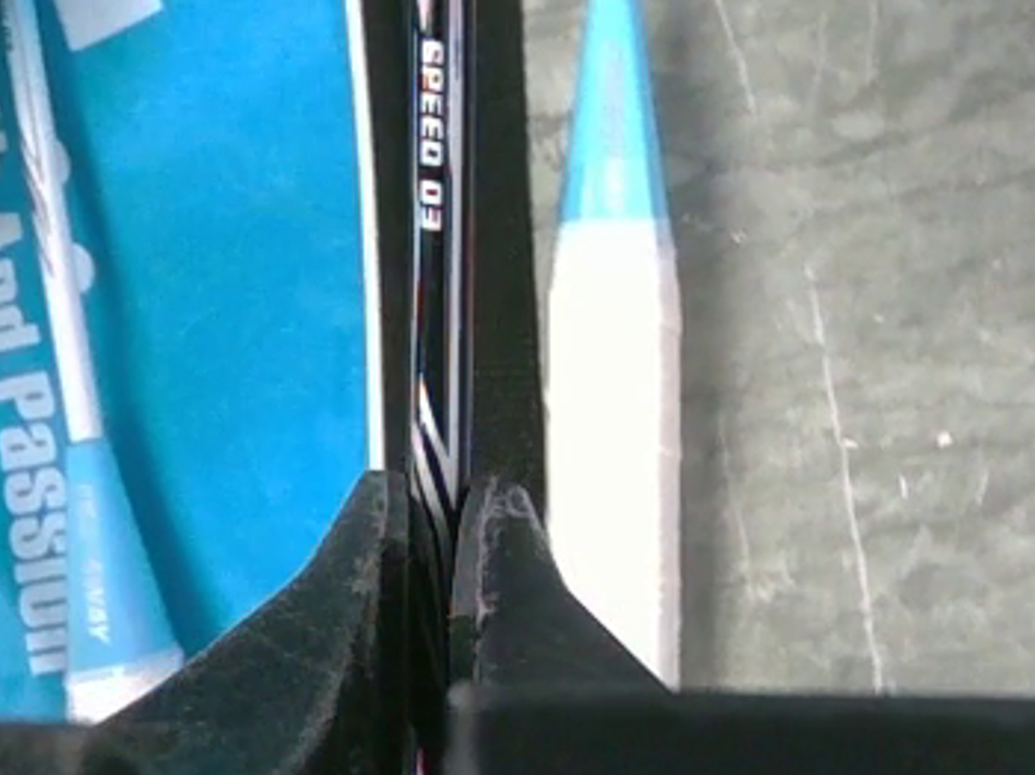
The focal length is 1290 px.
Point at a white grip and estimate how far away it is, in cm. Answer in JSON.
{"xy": [616, 303], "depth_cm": 25.1}
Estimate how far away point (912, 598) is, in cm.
25.7
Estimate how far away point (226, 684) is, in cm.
8.4
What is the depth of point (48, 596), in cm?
28.9
